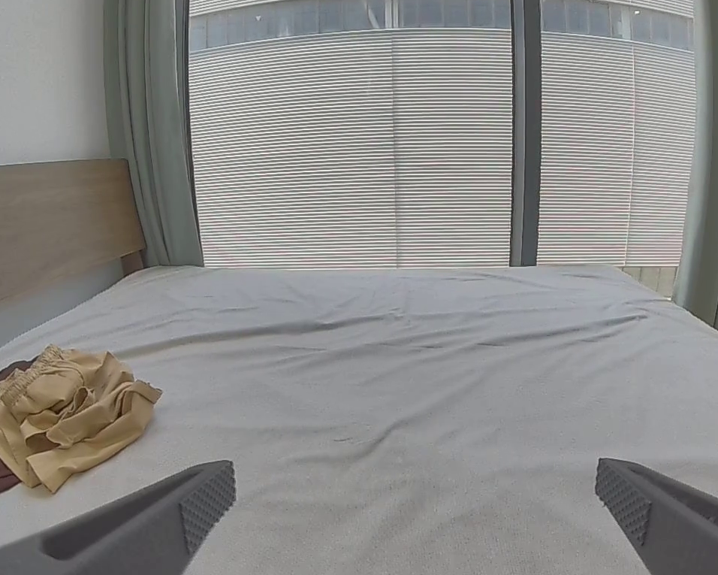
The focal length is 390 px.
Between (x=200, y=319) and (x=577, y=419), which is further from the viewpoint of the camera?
(x=200, y=319)

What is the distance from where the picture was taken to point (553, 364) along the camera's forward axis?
701 millimetres

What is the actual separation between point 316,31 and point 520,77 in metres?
0.84

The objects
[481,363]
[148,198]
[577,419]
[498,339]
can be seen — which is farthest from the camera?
[148,198]

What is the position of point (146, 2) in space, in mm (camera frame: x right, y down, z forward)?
(-897, -1118, 1260)

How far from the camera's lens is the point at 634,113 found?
1.23 metres

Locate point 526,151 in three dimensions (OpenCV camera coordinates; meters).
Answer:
(0.614, -0.507, 1.311)

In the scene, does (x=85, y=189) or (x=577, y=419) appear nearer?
(x=577, y=419)

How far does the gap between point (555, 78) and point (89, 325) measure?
178.2 centimetres

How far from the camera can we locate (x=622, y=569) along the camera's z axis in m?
0.28

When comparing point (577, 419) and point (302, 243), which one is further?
point (302, 243)

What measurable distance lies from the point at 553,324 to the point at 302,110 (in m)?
1.26

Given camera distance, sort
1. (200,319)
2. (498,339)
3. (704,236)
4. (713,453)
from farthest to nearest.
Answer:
(704,236) → (200,319) → (498,339) → (713,453)

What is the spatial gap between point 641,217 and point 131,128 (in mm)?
2139

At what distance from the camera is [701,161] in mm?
1100

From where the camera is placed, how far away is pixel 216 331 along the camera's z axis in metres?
0.95

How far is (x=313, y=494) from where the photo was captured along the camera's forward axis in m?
0.47

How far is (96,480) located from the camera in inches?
18.94

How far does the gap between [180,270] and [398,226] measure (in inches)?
36.32

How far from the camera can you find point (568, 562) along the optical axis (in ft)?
1.03

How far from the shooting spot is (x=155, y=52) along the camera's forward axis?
1.31 meters

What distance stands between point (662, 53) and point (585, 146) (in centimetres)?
54.9

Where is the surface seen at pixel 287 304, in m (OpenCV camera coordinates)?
(-0.210, 0.051, 1.143)
